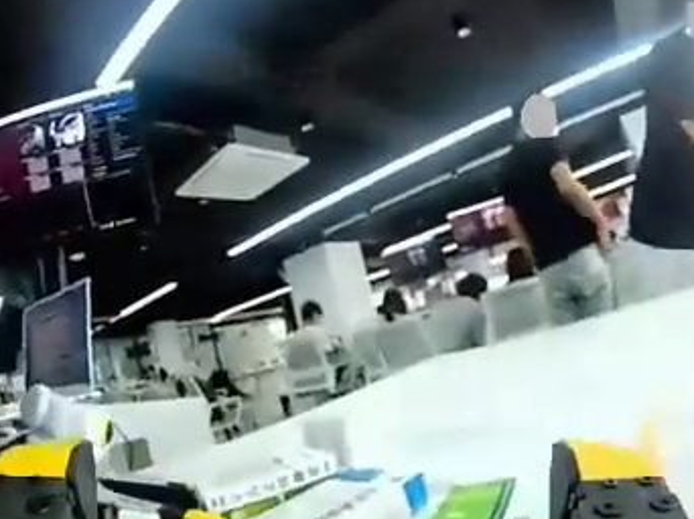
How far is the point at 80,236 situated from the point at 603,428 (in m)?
1.06

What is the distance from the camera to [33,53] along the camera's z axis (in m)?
1.78

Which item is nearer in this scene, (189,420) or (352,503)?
(352,503)

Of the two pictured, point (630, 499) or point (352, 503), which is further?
point (352, 503)

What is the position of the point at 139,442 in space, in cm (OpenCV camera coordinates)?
(-95.0, 86.0, 169.3)

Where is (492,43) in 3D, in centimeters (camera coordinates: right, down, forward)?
(124.5, -180.0, 314.4)

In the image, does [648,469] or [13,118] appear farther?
[13,118]

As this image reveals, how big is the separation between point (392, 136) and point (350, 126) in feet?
1.76

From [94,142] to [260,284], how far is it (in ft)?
13.43

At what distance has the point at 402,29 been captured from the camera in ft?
9.16

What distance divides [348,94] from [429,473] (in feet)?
11.07

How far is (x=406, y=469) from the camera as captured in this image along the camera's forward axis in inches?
15.91

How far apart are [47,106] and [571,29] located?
155.96 inches

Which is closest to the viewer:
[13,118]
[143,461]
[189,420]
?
[13,118]

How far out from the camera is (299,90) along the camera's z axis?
314.3 centimetres

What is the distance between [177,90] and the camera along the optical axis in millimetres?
2704

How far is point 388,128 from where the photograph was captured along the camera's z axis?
3.97 meters

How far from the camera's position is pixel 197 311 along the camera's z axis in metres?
4.79

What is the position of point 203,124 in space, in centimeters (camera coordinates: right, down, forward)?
(-112.6, -107.7, 316.5)

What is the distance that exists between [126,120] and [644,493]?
1034mm

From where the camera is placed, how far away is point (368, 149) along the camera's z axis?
4.23 meters

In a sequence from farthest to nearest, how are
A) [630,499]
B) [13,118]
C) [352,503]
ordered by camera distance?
1. [13,118]
2. [352,503]
3. [630,499]

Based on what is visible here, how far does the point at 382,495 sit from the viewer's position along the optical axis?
283 mm
